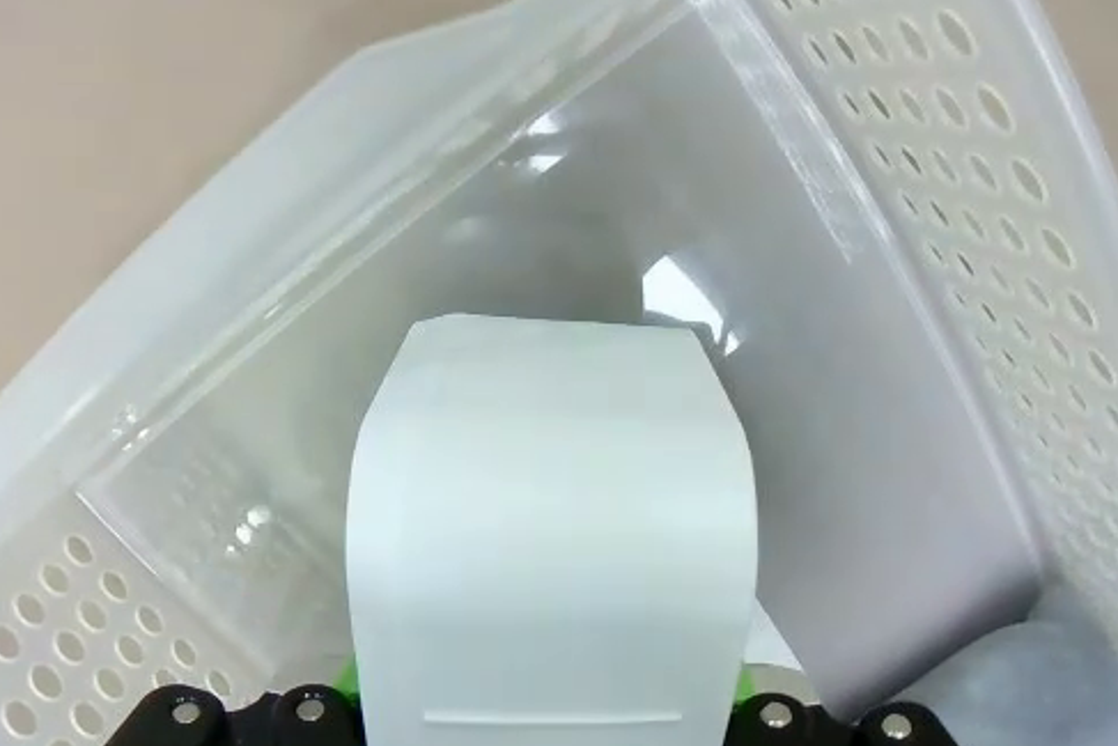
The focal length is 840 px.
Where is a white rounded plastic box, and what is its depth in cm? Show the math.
Position in the image: (549, 549)
Edge pixels: (350, 597), (754, 597)
Size in pixels = 754 − 350 = 404 px
Actual size ≈ 4.3 cm
Distance from the camera = focal length × actual size / size in pixels = 840 × 4.3 / 404 = 8.9 cm
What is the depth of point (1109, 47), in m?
0.13
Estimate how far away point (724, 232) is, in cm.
15.6
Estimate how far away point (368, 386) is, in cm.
17.5
